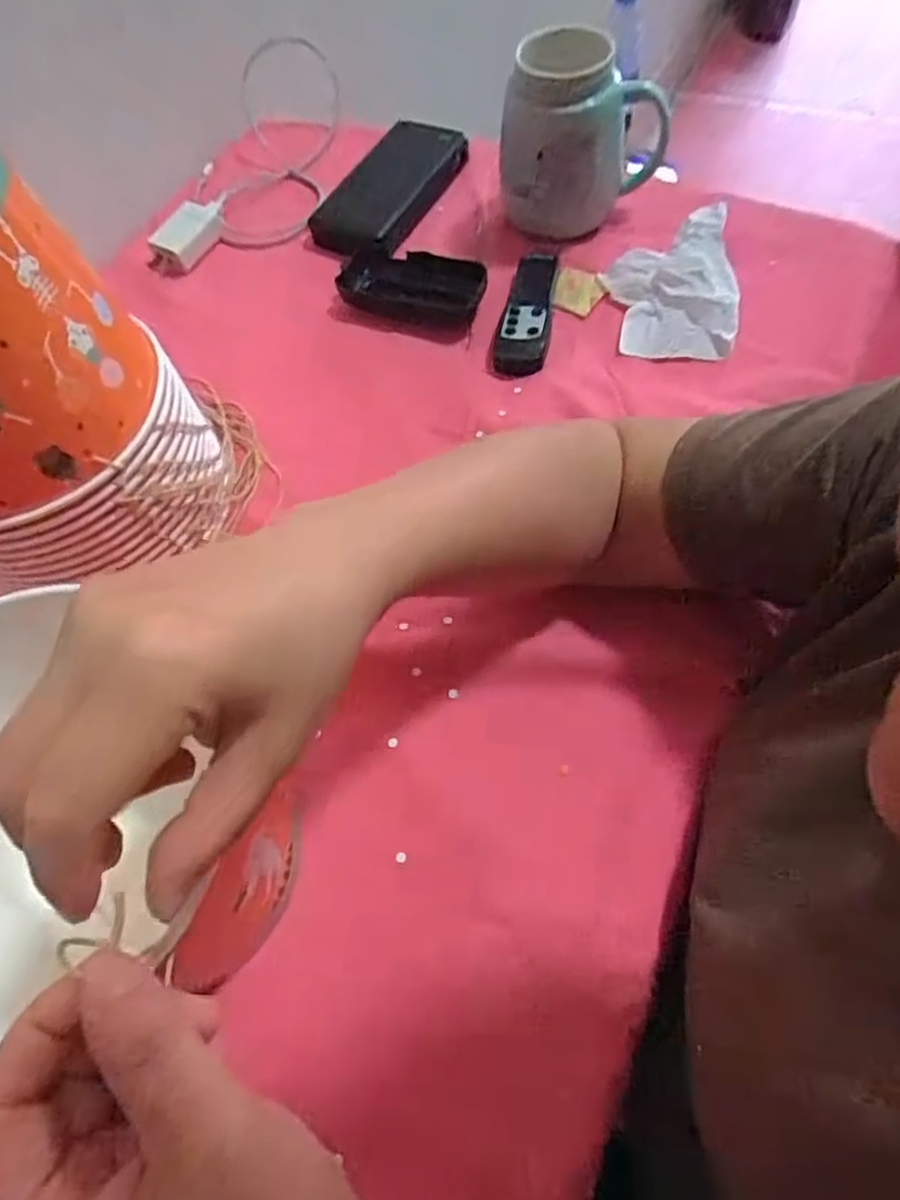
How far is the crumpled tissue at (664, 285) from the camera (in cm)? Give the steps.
Edges: (714, 202), (713, 361)
Real span parallel to the image plane ≈ 11.2 cm
Span in the image = √((714 − 713)² + (361 − 202)²) = 159 px
Focal length ≈ 690 px
Distance = focal length × real span ÷ span in the image = 690 × 11.2 ÷ 159 = 48.6 cm
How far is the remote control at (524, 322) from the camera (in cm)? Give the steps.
Edges: (541, 254), (513, 377)
Real span parallel to the image plane ≈ 9.1 cm
Span in the image = √((541 − 513)² + (377 − 254)²) = 126 px
Distance = focal length × real span ÷ span in the image = 690 × 9.1 ÷ 126 = 49.8 cm
